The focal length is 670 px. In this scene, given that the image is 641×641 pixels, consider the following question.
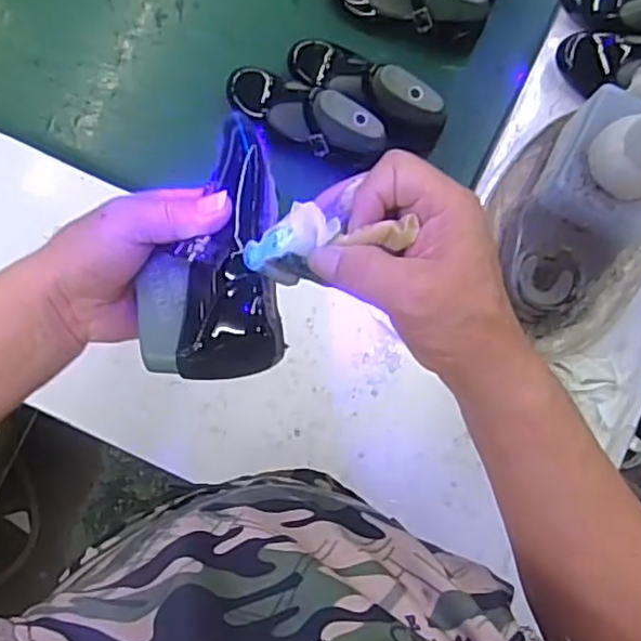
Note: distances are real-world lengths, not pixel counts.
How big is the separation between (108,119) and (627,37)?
576 millimetres

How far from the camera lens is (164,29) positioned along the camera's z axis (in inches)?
32.13

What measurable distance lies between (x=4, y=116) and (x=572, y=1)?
0.662 metres

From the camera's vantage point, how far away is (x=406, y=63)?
2.742ft

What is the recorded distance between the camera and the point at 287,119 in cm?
74.4

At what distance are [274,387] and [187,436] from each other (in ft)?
0.337

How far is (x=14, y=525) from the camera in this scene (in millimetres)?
1456

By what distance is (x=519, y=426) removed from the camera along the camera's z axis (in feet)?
1.129

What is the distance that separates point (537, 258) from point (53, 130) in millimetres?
573

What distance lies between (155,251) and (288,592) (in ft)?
0.677

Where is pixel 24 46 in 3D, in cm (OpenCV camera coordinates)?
(-35.2, -32.3, 81.3)

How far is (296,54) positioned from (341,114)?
0.121 metres

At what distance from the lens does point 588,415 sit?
2.261 feet

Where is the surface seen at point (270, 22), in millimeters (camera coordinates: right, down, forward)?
(-60, -351, 813)

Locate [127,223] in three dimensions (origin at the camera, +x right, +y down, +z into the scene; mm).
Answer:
(-105, -51, 365)

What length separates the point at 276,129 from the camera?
751mm

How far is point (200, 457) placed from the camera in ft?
2.223

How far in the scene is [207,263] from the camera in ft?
1.191
